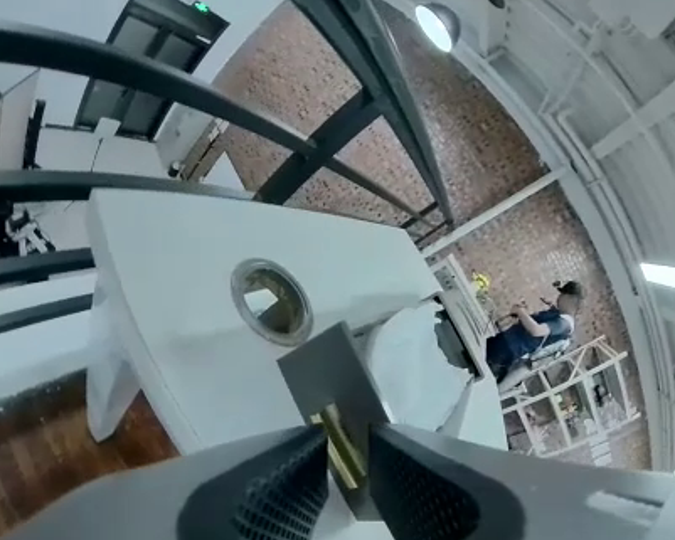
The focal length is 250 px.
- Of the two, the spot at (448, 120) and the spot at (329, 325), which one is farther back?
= spot at (448, 120)
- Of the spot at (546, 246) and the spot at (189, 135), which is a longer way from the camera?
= spot at (189, 135)
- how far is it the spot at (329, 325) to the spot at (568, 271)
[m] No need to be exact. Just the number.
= 3.5
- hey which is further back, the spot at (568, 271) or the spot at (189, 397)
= spot at (568, 271)
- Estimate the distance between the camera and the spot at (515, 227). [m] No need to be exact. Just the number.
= 2.7
